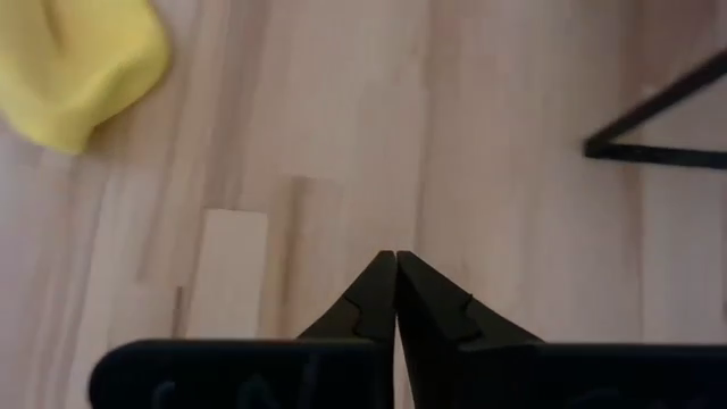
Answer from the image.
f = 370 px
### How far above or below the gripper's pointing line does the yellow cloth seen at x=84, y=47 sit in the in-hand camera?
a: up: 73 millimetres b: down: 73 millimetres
a

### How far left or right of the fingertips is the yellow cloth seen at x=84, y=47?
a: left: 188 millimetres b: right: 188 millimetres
a

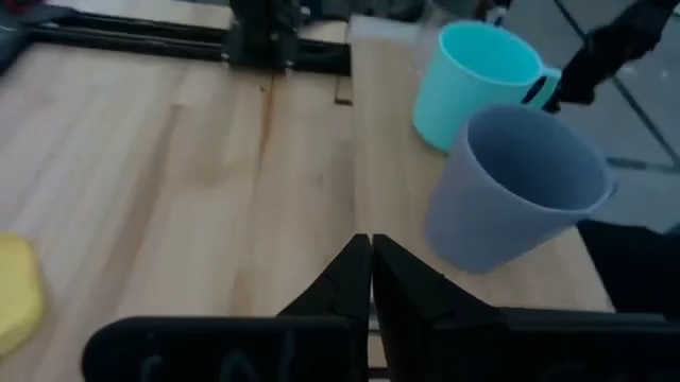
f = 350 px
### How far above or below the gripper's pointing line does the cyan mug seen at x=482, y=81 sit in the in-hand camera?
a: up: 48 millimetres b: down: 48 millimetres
a

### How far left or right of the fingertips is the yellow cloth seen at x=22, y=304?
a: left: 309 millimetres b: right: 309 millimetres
a

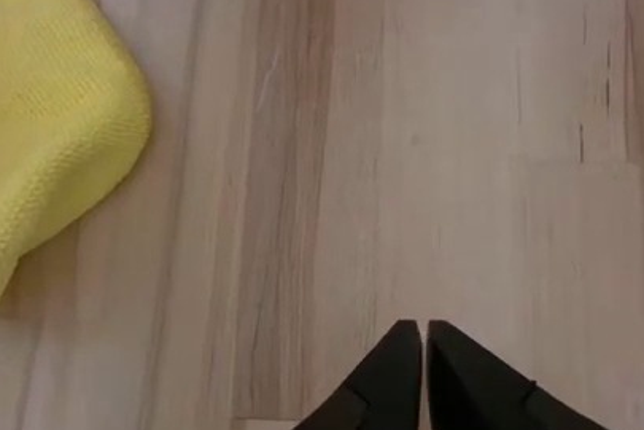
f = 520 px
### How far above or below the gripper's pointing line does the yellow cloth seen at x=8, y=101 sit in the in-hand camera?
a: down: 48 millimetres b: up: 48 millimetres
b

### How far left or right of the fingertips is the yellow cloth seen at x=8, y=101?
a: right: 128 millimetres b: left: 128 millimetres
b

